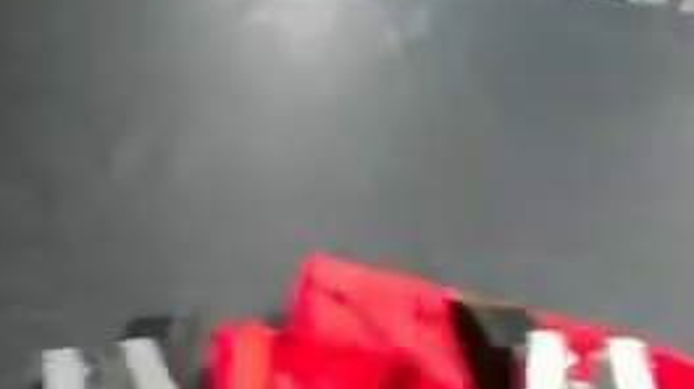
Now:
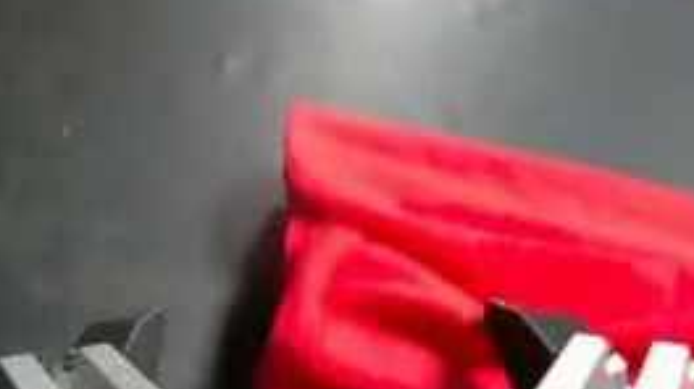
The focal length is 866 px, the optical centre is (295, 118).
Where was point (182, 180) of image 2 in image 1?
[68, 317]
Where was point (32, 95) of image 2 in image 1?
out of view
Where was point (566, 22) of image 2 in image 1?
[500, 50]
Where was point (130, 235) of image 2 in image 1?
out of view
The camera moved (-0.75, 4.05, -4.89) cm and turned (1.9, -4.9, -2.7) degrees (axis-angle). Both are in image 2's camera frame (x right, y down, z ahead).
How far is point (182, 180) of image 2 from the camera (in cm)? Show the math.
Same point in image 1: (68, 317)
Lens distortion: small
With the camera's turn undone = (68, 317) rotated by (-1.9, 4.9, 2.7) degrees = (134, 334)
Shift in y = 334 - 180 = 154 px
Pixels from centre = 334 - 118 = 216 px
Depth = (focal length * move down - pixels from centre * move ahead) / shift = (866 * 4.05 - 216 * (-4.89)) / 154 = (3507.3 - (-1056.24)) / 154 = 4563.54 / 154 = 29.6 cm
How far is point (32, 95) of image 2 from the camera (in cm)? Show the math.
Same point in image 1: out of view, so can't triangulate
Depth ≈ 31.6 cm
